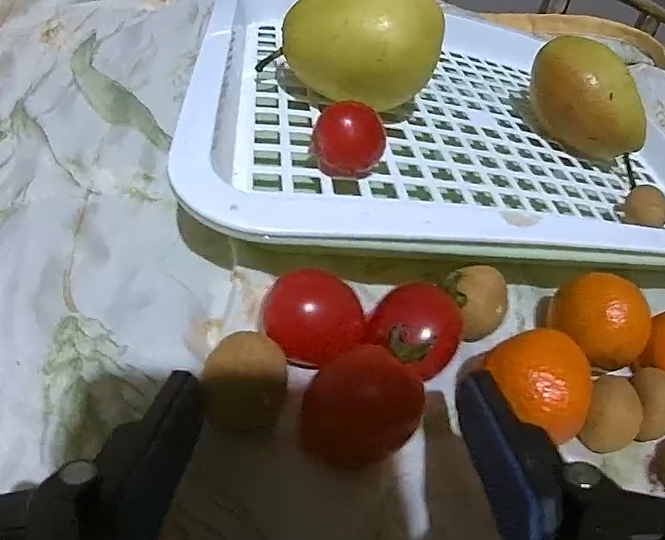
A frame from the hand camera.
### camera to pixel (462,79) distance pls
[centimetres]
about 29.3 centimetres

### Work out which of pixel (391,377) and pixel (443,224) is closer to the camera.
pixel (391,377)

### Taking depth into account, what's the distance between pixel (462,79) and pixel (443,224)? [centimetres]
about 19.5 centimetres

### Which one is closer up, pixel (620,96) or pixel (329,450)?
pixel (329,450)

